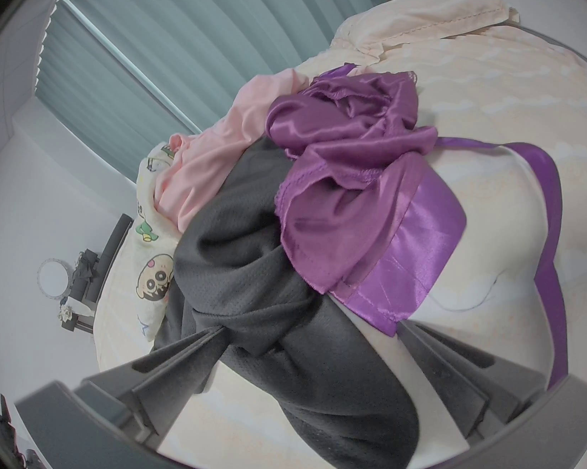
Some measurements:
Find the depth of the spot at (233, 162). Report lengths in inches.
approximately 6.6 inches

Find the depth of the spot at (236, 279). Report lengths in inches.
approximately 3.4 inches

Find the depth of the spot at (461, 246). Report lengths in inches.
approximately 2.8 inches

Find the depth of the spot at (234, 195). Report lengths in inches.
approximately 3.8 inches

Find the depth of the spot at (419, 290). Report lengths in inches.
approximately 2.9 inches

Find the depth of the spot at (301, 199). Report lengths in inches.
approximately 3.3 inches

